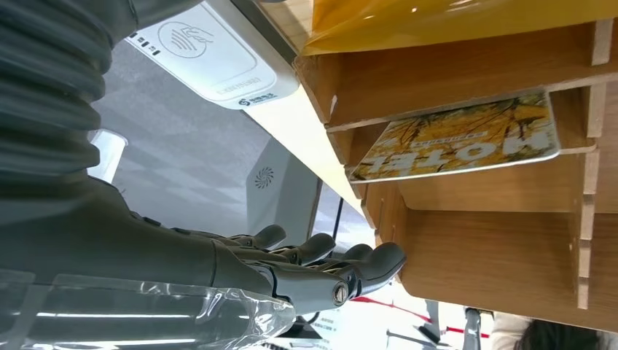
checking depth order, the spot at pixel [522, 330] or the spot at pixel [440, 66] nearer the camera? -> the spot at pixel [440, 66]
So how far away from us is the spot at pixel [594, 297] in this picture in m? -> about 0.161 m
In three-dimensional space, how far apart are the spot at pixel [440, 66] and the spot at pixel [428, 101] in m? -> about 0.016 m
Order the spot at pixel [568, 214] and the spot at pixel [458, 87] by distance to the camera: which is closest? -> the spot at pixel [458, 87]
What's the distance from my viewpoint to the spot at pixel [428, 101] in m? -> about 0.120 m
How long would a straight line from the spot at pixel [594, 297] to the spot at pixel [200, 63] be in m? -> about 0.252 m
